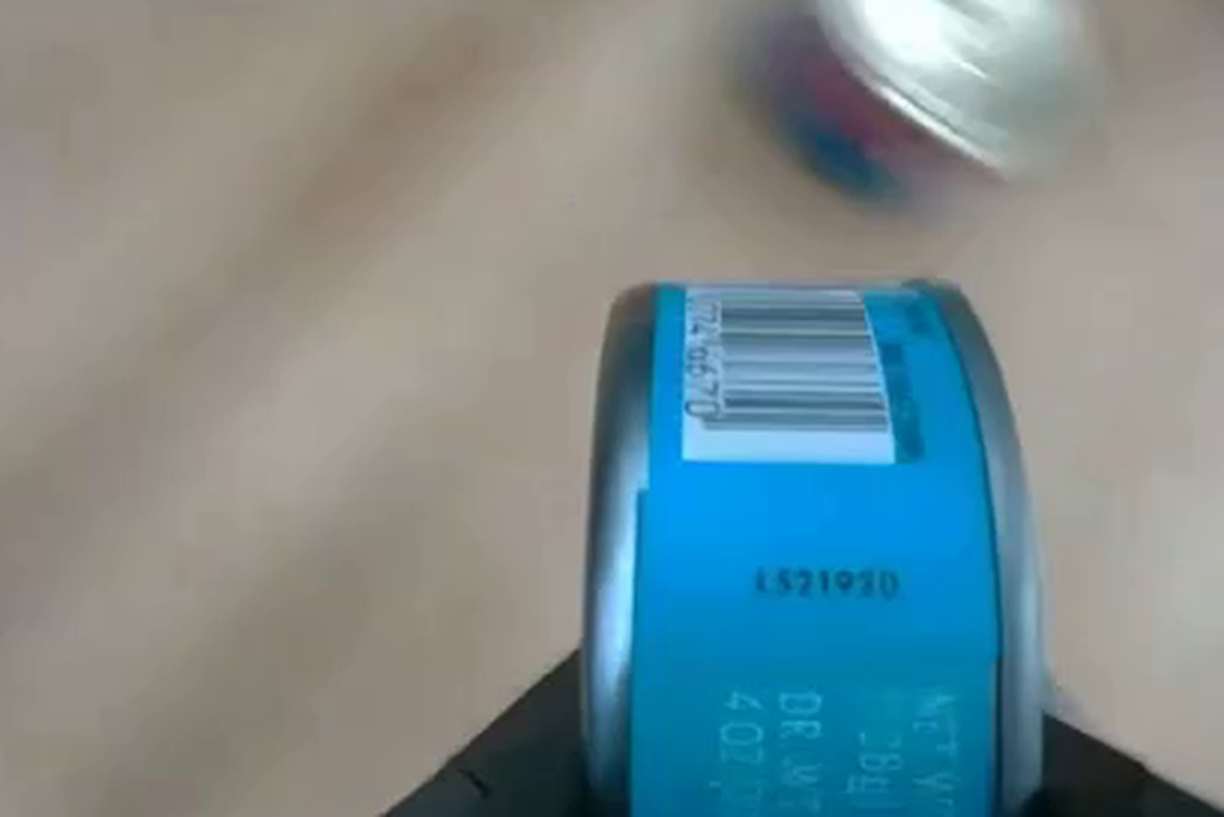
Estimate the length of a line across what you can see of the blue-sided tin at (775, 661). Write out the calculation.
Real span ≈ 3.4 cm
Endpoints: (585, 661), (1042, 661)
Span in the image = 1042 - 585 = 457 px
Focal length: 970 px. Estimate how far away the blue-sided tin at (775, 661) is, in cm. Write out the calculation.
Distance = focal length * real span / span in the image = 970 * 3.4 / 457 = 7.2 cm
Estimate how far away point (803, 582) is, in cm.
7.1
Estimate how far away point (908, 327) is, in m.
0.086
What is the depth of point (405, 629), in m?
0.215
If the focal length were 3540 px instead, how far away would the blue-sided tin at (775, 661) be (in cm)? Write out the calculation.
Distance = focal length * real span / span in the image = 3540 * 3.4 / 457 = 26.3 cm
